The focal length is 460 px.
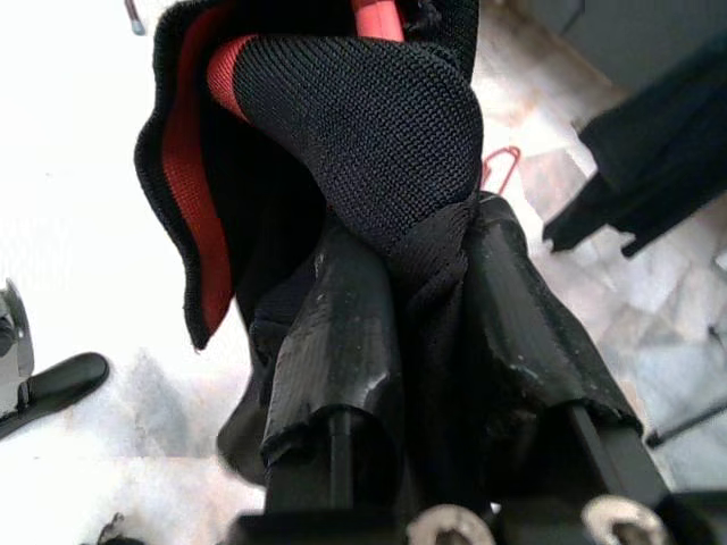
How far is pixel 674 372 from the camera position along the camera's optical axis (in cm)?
97.7

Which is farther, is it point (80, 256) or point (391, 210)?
point (80, 256)

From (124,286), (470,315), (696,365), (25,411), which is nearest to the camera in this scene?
(470,315)

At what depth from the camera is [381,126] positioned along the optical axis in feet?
0.219

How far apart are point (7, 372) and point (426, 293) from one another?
56.4 centimetres

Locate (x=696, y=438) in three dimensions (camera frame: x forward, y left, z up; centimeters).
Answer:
(92.1, -67.4, -35.4)

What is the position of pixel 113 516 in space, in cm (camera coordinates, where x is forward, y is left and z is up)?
(63.8, 35.5, -35.5)

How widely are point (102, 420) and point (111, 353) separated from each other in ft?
0.342

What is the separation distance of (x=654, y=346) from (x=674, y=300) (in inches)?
6.19

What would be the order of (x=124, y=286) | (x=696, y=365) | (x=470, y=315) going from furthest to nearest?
(x=696, y=365) → (x=124, y=286) → (x=470, y=315)

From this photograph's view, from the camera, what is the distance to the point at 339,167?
0.236 feet

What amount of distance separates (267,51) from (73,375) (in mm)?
726

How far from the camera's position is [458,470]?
6.4cm

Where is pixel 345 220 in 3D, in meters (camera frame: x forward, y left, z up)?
(0.072, 0.003, 0.007)

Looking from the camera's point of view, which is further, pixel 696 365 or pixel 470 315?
pixel 696 365

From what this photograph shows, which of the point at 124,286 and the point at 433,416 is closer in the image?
the point at 433,416

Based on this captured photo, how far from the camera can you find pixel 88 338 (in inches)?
28.84

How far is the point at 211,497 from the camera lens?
67.6 cm

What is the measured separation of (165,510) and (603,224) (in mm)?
879

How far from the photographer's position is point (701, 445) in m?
0.917

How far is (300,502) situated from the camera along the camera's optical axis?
0.209 feet

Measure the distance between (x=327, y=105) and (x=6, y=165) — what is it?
102.3 cm

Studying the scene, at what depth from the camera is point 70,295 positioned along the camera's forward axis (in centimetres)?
75.7
